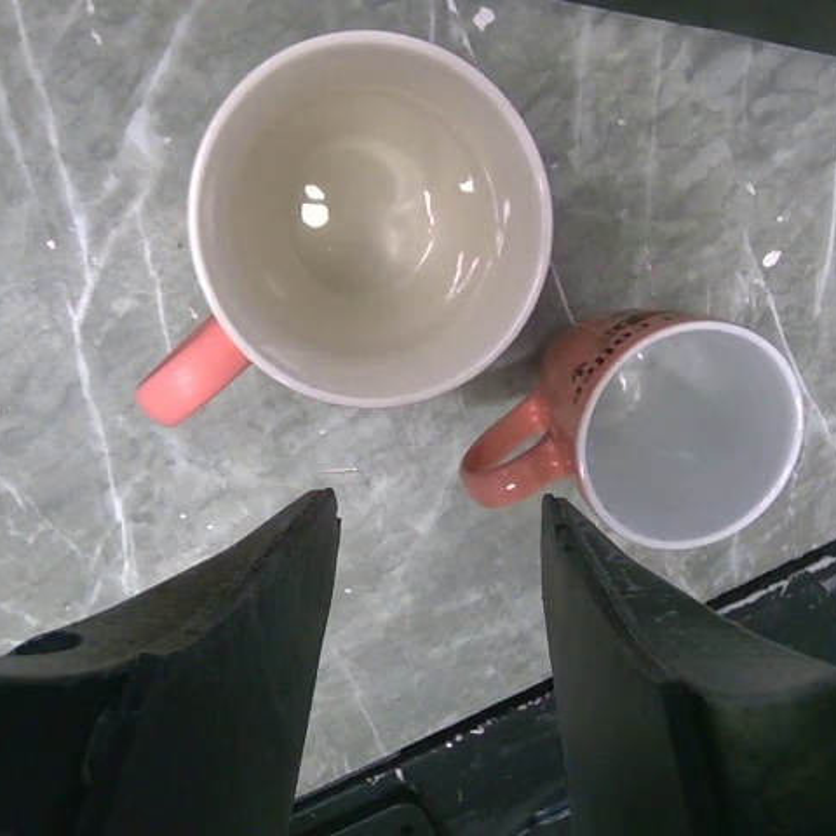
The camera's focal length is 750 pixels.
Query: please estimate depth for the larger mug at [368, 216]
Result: 10.2 inches
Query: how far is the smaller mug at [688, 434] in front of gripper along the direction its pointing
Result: 3.3 inches
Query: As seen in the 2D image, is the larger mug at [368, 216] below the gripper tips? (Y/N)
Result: N
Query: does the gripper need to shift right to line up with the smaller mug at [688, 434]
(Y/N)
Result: Y
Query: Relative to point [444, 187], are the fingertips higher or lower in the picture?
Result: Lower
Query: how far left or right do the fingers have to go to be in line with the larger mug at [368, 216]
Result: Left by 1.2 inches
